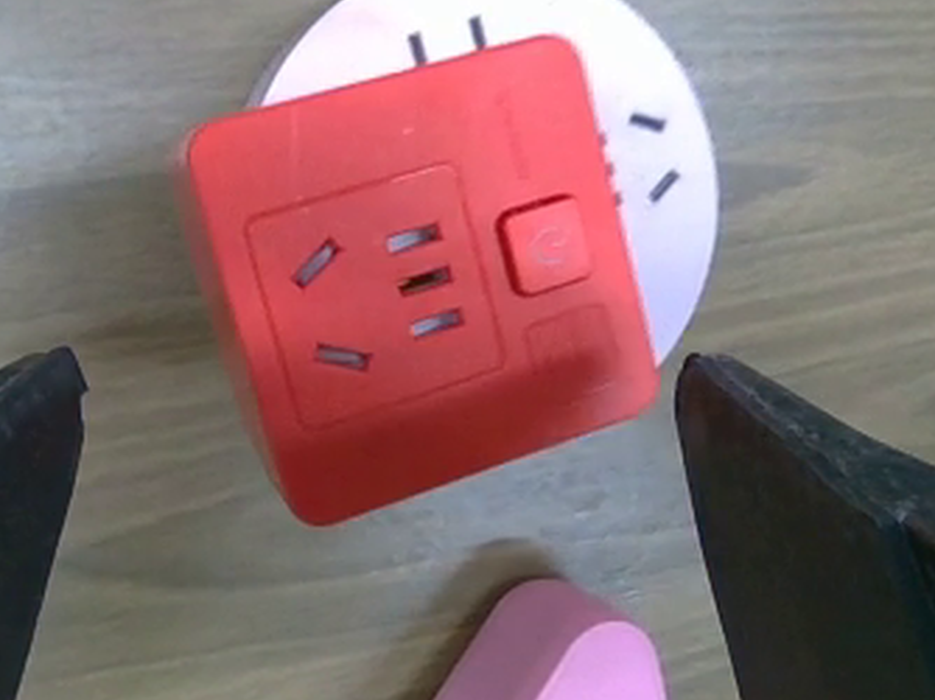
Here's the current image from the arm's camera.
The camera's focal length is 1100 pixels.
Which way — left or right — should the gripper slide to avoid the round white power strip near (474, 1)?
left
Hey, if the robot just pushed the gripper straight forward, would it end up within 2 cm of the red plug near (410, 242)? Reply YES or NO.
YES
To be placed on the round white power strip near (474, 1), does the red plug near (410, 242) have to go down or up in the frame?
up
